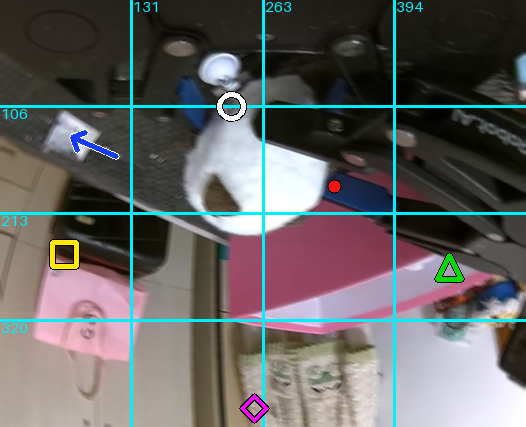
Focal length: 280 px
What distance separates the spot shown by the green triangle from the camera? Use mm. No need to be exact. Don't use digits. Three hundred thirty-three millimetres
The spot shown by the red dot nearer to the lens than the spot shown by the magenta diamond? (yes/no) Yes
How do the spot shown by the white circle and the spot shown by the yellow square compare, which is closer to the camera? The spot shown by the white circle
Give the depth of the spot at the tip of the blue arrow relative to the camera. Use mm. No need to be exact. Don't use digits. Two hundred five millimetres
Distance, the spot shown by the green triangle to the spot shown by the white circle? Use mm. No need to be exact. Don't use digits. Three hundred sixty-six millimetres
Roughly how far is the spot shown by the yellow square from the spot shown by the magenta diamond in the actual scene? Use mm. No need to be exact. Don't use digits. Nine hundred eight millimetres
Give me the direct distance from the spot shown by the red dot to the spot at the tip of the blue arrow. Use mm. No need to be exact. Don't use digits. Two hundred eighteen millimetres
